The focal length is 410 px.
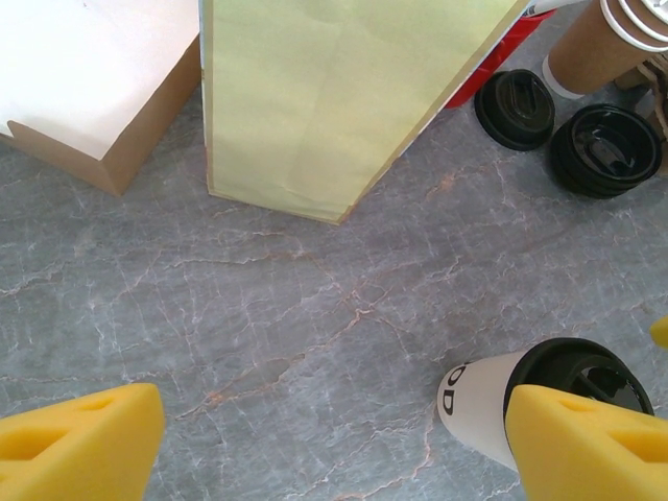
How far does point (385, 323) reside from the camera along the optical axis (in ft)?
1.090

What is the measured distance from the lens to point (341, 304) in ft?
1.073

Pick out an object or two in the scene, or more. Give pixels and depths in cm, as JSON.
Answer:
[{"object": "cardboard box", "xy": [94, 73], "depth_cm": 29.5}]

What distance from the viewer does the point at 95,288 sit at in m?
0.286

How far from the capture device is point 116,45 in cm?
30.5

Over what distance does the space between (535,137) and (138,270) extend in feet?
1.256

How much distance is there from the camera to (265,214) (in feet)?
1.087

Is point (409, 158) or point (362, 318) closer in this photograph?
point (362, 318)

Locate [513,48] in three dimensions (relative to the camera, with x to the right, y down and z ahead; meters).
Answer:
(0.152, -0.167, 0.336)

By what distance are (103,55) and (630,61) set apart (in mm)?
462

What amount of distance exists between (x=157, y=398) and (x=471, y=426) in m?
0.226

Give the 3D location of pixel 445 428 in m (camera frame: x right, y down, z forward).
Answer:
(0.091, 0.139, 0.320)

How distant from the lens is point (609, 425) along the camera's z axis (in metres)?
0.071

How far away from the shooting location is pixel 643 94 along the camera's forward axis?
469 millimetres

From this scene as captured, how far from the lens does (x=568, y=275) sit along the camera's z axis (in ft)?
1.280

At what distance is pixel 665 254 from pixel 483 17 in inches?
16.70

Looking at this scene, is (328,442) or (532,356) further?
(328,442)

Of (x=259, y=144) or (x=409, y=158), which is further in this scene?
(x=409, y=158)
